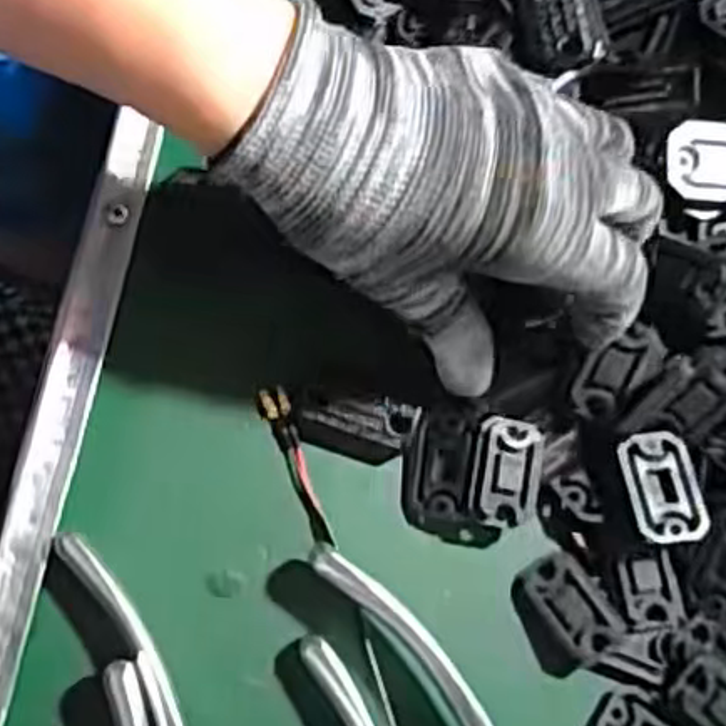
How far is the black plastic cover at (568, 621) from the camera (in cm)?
35.8
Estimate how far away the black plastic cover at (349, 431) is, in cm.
36.8
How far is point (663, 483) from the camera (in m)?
0.348
